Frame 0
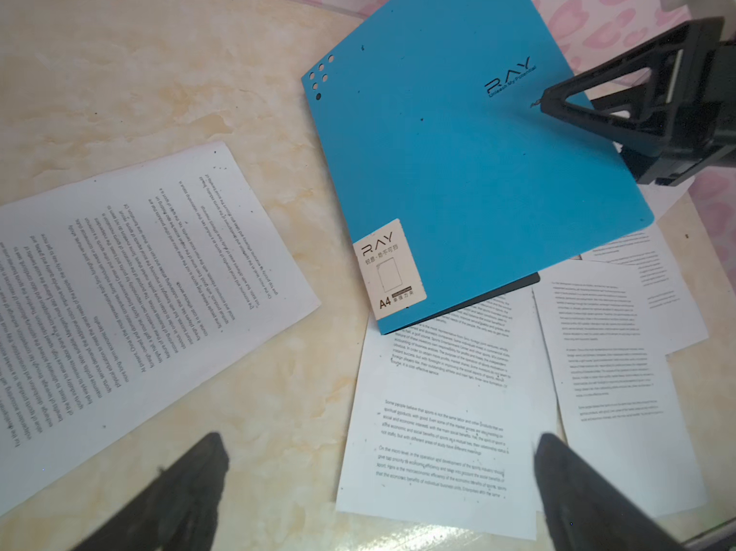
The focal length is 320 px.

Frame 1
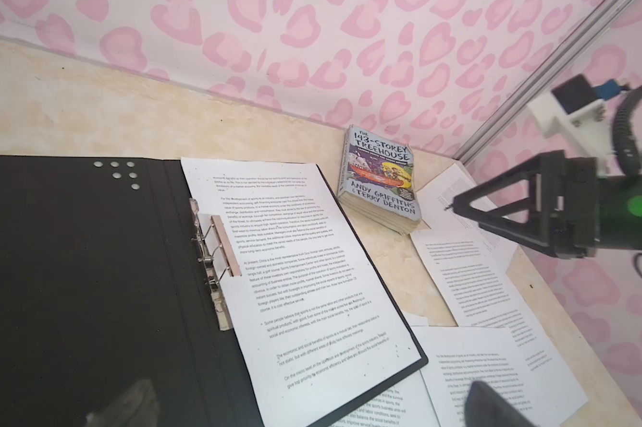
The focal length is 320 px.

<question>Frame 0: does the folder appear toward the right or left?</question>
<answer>right</answer>
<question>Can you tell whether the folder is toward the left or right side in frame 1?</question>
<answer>left</answer>
